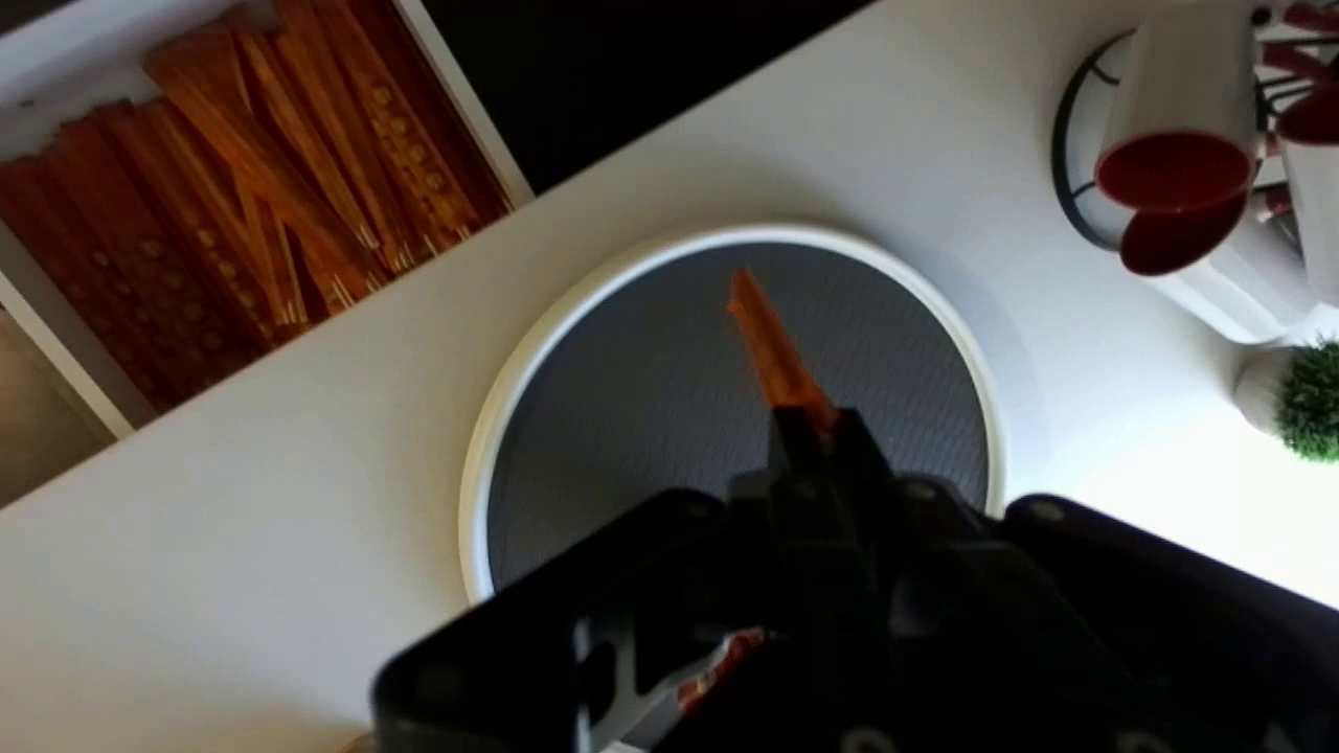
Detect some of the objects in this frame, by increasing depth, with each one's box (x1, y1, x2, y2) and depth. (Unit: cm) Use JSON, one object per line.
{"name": "round gray tray", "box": [486, 244, 991, 588], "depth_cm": 56.7}
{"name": "small potted green plant", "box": [1235, 340, 1339, 463], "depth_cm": 69.4}

